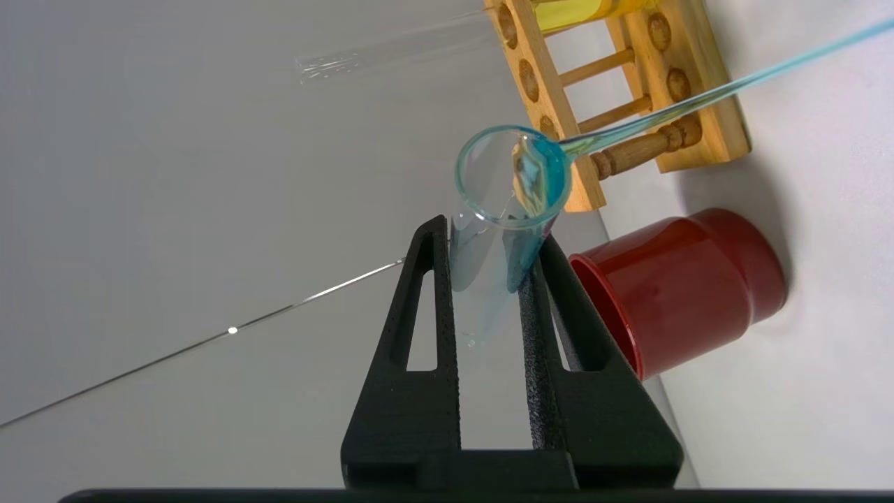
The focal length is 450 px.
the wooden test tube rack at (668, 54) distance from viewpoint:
9.2 in
